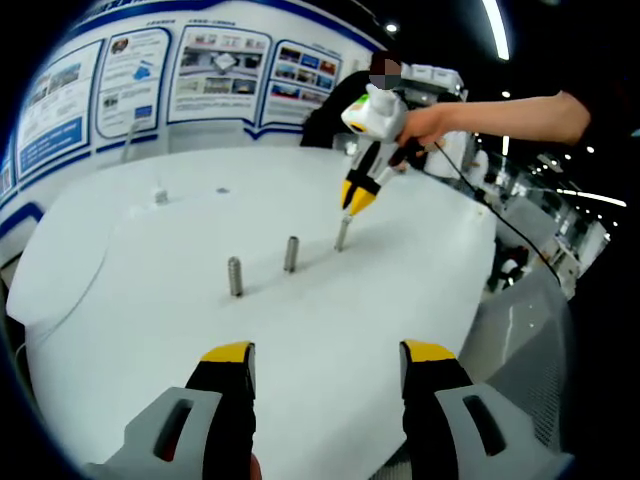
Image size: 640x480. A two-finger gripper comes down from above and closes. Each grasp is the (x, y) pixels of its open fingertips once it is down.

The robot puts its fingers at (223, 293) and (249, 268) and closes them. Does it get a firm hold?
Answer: Yes

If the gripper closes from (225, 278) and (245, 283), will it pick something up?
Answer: Yes

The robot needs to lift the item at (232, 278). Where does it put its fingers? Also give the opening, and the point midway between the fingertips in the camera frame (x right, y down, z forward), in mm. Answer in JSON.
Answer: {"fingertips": [[220, 279], [251, 281]], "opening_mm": 38, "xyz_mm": [-105, 42, 236]}

